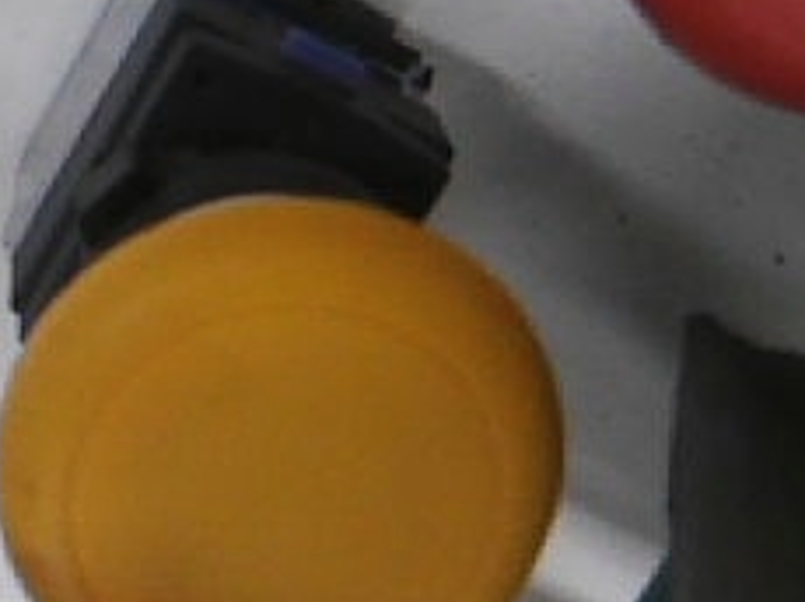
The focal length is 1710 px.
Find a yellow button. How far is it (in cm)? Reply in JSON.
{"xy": [281, 418], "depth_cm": 11.1}
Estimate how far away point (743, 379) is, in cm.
11.5
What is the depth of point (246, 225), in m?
0.11
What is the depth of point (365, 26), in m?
0.17
